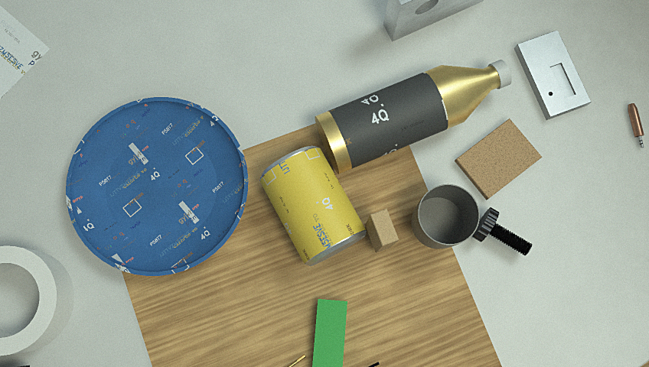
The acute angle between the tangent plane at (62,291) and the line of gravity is 0°.
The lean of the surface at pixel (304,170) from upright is 78°.
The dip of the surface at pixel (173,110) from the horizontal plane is 33°.
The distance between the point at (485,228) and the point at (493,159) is 0.087 m.
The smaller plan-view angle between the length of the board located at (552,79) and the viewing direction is 20°.
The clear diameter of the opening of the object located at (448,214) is 0.061 m.
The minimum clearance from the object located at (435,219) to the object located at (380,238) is 0.028 m.
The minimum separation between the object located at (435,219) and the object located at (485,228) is 0.009 m.
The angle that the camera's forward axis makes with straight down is 11°.
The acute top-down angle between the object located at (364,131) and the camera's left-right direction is 23°.
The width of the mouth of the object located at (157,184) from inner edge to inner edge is 0.191 m.
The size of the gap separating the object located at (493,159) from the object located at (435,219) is 0.030 m.
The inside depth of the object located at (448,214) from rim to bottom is 0.066 m.
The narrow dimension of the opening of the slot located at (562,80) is 0.015 m.
